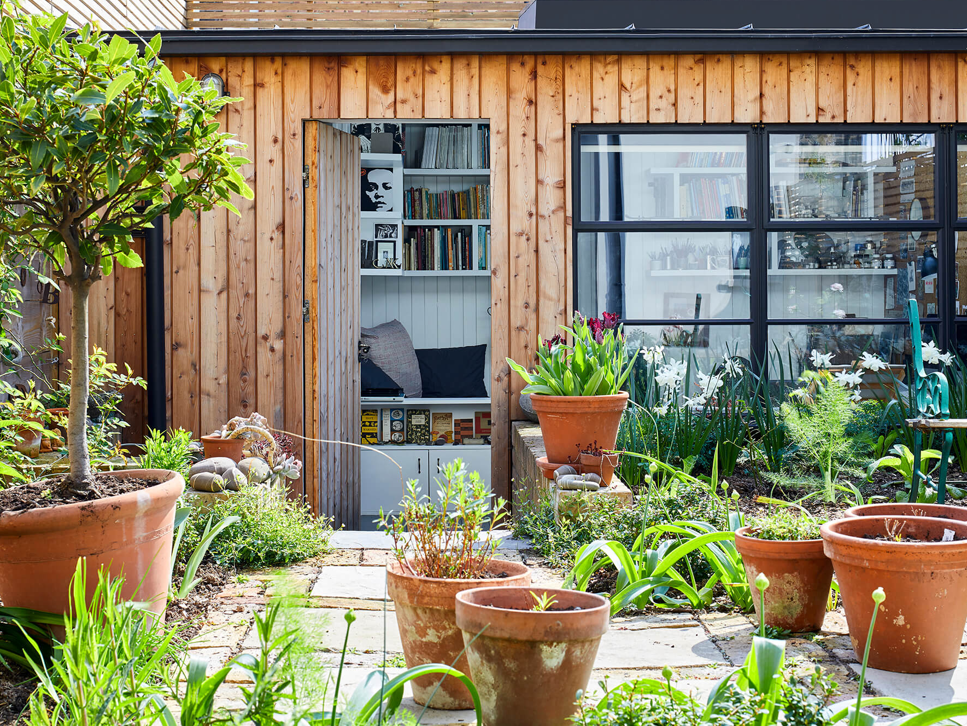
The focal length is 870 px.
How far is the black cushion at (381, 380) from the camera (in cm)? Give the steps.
Opposite edges: (360, 391), (403, 391)
Actual size ≈ 31.2 cm
Apparent size = 403 - 360 = 43 px
Depth = focal length * actual size / apparent size = 870 * 31.2 / 43 = 631.3 cm
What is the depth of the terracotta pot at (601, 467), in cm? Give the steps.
Opposite edges: (579, 456), (618, 456)
Actual size ≈ 14.7 cm
Apparent size = 618 - 579 = 39 px
Depth = focal length * actual size / apparent size = 870 * 14.7 / 39 = 327.9 cm
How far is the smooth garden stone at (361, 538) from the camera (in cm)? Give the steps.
Opposite edges: (329, 539), (393, 540)
Actual size ≈ 25.4 cm
Apparent size = sqrt((393 - 329)^2 + (540 - 539)^2) = 64 px
Depth = focal length * actual size / apparent size = 870 * 25.4 / 64 = 345.3 cm
